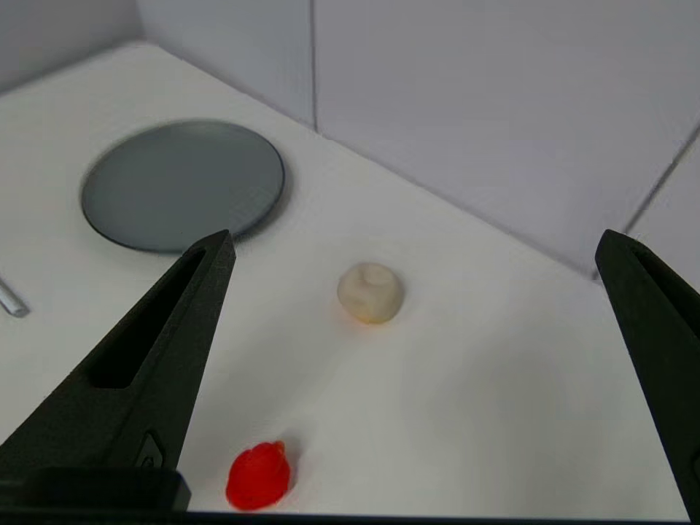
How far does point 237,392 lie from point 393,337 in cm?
15.4

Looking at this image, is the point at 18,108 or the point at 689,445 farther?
the point at 18,108

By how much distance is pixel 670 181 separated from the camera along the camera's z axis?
1.341 feet

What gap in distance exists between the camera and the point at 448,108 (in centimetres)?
51.9

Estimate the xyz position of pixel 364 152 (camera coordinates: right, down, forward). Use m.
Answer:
(0.020, -0.152, 0.655)

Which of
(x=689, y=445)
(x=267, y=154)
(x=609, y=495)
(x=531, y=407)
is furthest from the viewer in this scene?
(x=267, y=154)

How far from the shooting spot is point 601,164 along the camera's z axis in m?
0.441

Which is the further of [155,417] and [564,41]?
[564,41]

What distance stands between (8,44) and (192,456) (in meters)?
0.692

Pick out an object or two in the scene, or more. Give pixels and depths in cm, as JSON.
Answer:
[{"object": "duck", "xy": [257, 475], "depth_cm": 34.0}]

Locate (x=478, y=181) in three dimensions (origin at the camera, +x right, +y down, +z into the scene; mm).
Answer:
(153, -97, 554)

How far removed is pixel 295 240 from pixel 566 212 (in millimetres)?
302

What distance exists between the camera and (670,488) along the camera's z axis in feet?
1.218

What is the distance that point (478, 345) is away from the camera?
45.9 centimetres

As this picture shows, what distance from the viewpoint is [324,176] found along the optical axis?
627mm

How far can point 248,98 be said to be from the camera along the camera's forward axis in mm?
752

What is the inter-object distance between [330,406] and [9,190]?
479 mm

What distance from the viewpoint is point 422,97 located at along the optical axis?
1.745 feet
